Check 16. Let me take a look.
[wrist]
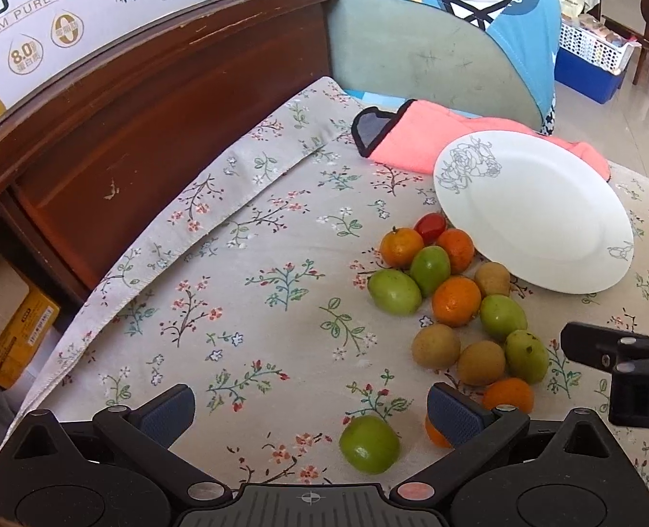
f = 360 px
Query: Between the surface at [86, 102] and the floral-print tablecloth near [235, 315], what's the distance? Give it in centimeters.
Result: Around 18.8 cm.
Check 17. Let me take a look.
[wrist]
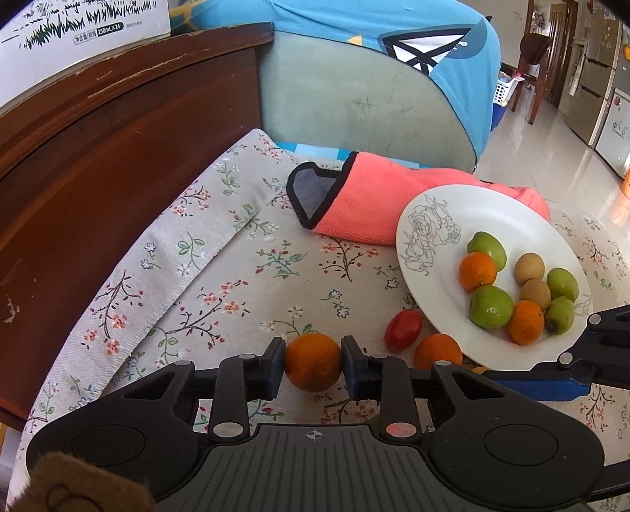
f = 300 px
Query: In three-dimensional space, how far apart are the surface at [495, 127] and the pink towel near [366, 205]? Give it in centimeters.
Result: About 178.5 cm, straight-line.
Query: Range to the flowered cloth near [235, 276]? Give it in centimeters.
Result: About 22.3 cm.
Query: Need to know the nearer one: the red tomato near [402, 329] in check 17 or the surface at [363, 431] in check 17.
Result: The surface at [363, 431] in check 17 is nearer the lens.
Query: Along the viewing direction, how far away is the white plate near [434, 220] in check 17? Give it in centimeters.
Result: Roughly 24.4 cm from the viewpoint.
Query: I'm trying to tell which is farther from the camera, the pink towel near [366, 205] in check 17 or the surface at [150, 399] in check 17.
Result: The pink towel near [366, 205] in check 17, by depth.
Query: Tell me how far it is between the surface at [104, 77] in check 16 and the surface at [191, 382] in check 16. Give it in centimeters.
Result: 22.1 cm
